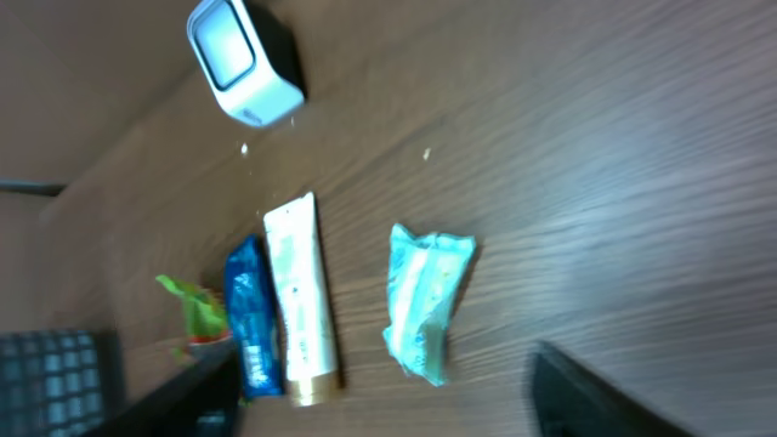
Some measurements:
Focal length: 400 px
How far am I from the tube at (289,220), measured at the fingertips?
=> 14.4 in
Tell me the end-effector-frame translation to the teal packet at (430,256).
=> 1.4 in to the right; 3.6 in down; 8.2 in forward
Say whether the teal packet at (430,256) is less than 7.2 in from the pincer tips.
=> nope
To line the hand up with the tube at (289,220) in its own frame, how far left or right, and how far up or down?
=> 4.3 in to the left; 4.6 in down
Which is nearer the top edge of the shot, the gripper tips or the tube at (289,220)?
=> the tube at (289,220)
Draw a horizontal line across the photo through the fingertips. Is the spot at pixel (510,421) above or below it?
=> below
